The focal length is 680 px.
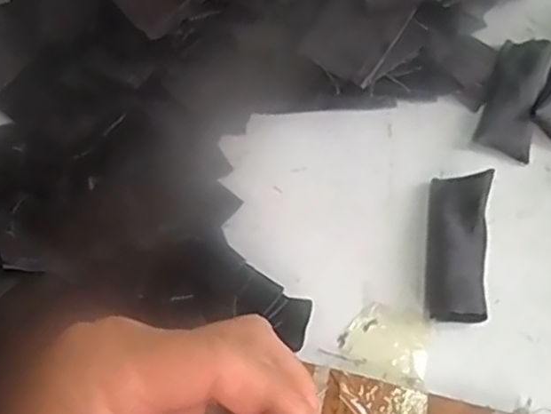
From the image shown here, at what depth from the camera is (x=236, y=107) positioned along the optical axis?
0.503m

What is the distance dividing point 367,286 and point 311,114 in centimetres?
13.9

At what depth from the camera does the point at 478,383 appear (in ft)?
1.425

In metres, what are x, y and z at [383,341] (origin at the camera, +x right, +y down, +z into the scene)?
(0.070, 0.087, 0.445)

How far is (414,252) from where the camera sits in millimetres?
474

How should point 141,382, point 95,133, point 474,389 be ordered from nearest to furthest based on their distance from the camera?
1. point 141,382
2. point 474,389
3. point 95,133

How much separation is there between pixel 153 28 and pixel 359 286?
0.228 metres

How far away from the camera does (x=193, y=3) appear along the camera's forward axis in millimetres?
478

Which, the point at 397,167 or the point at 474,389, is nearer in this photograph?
the point at 474,389

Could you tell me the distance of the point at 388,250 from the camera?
1.562 ft

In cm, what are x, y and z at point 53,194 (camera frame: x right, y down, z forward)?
(-14.9, -0.9, 45.6)

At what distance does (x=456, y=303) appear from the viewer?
0.435 meters

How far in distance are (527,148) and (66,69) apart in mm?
342

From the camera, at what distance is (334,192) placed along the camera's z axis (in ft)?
1.624

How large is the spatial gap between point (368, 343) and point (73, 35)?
301mm

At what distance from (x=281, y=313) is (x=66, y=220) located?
15.3 cm

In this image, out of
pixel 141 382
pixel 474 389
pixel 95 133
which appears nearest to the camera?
pixel 141 382

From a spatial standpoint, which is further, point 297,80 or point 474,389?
point 297,80

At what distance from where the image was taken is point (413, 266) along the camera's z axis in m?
0.470

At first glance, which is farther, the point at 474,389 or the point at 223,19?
the point at 223,19

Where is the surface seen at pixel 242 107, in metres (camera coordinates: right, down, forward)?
(-0.024, -0.073, 0.504)

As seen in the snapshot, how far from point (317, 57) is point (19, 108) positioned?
0.721 feet

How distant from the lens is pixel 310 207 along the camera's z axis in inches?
19.21
